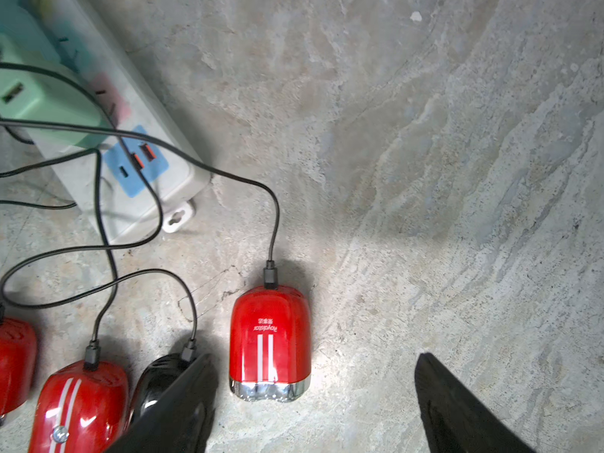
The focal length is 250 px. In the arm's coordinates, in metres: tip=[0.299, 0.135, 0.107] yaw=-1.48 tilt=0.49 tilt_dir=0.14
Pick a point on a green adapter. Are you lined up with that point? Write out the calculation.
Green adapter: at (25, 95)
Going straight down, the gripper lands at: (317, 297)
Gap right in the image ≈ -0.147 m
Gap up in the image ≈ 0.110 m
Image right, in the arm's axes = (cos(yaw), sin(yaw)) = (cos(-1.48), sin(-1.48)) = (0.091, -0.996)
Image up, in the arm's axes = (-sin(yaw), cos(yaw)) = (0.996, 0.091)
Move = gap right × image right + gap up × image up = -0.147 × (0.091, -0.996) + 0.110 × (0.996, 0.091) = (0.096, 0.156) m
Goal = tip + move = (0.299, 0.135) + (0.096, 0.156) = (0.395, 0.291) m
Distance to move = √(0.096² + 0.156²) = 0.183 m
Lined up (within 0.02 m)? 0.183 ≥ 0.02, so no
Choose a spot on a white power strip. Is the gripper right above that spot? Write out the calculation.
White power strip: at (93, 49)
Going straight down, the gripper lands at: (317, 297)
Gap right in the image ≈ -0.154 m
Gap up in the image ≈ 0.161 m
Image right, in the arm's axes = (cos(yaw), sin(yaw)) = (cos(-1.48), sin(-1.48)) = (0.091, -0.996)
Image up, in the arm's axes = (-sin(yaw), cos(yaw)) = (0.996, 0.091)
Move = gap right × image right + gap up × image up = -0.154 × (0.091, -0.996) + 0.161 × (0.996, 0.091) = (0.146, 0.168) m
Goal = tip + move = (0.299, 0.135) + (0.146, 0.168) = (0.445, 0.303) m
Distance to move = √(0.146² + 0.168²) = 0.223 m
Lined up (within 0.02 m)? 0.223 ≥ 0.02, so no
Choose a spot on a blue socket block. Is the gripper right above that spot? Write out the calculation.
Blue socket block: at (151, 161)
Going straight down, the gripper lands at: (317, 297)
Gap right in the image ≈ -0.113 m
Gap up in the image ≈ 0.091 m
Image right, in the arm's axes = (cos(yaw), sin(yaw)) = (cos(-1.48), sin(-1.48)) = (0.091, -0.996)
Image up, in the arm's axes = (-sin(yaw), cos(yaw)) = (0.996, 0.091)
Move = gap right × image right + gap up × image up = -0.113 × (0.091, -0.996) + 0.091 × (0.996, 0.091) = (0.080, 0.121) m
Goal = tip + move = (0.299, 0.135) + (0.080, 0.121) = (0.379, 0.256) m
Distance to move = √(0.080² + 0.121²) = 0.145 m
Lined up (within 0.02 m)? 0.145 ≥ 0.02, so no
